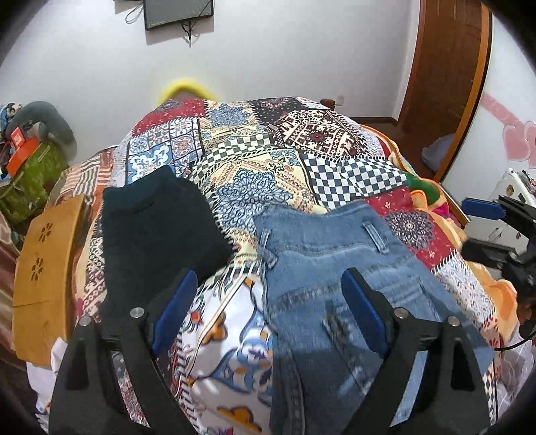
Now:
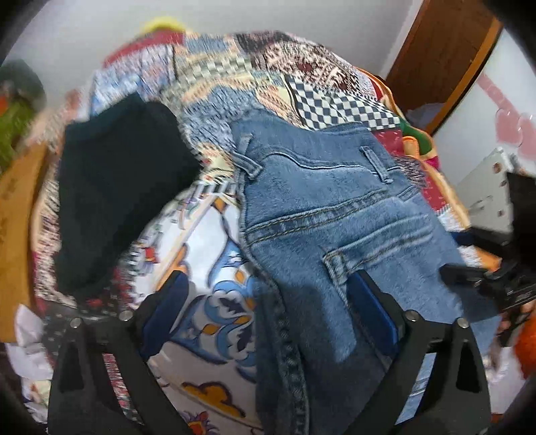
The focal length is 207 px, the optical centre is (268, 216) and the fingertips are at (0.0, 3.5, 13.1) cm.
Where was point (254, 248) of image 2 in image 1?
[272, 317]
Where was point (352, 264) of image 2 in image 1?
[345, 322]
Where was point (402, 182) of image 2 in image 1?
[398, 249]
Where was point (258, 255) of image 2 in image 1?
[275, 322]
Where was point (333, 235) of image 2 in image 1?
[328, 304]
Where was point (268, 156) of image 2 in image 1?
[282, 251]
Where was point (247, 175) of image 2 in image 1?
[267, 265]
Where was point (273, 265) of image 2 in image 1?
[286, 328]
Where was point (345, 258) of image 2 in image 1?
[339, 319]
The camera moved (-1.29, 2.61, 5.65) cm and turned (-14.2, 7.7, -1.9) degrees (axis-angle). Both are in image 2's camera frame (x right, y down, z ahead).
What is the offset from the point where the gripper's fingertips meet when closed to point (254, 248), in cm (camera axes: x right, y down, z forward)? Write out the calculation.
Same point in image 1: (272, 317)
Lens distortion: too large to triangulate
Depth ≈ 13.0 cm
Right of the camera = (x - centre x) × depth / focal length = (254 - 268) × 13.0 / 207 = -0.9 cm
Down from the camera = (y - centre y) × depth / focal length = (248 - 216) × 13.0 / 207 = 2.0 cm
From the fingertips = (right, down, depth) - fingertips = (-0.9, 2.0, 13.0) - (0.0, 3.5, 13.1) = (-0.9, -1.5, -0.1) cm
Between the fingers? maybe
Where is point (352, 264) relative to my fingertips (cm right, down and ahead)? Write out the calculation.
Same point in image 1: (345, 322)
Lens distortion: too large to triangulate
Depth ≈ 11.5 cm
Right of the camera ≈ 5.1 cm
Down from the camera ≈ 2.9 cm
From the fingertips = (right, down, depth) - fingertips = (5.1, 2.9, 11.5) - (0.0, 3.5, 13.1) = (5.1, -0.6, -1.6) cm
Between the fingers? no
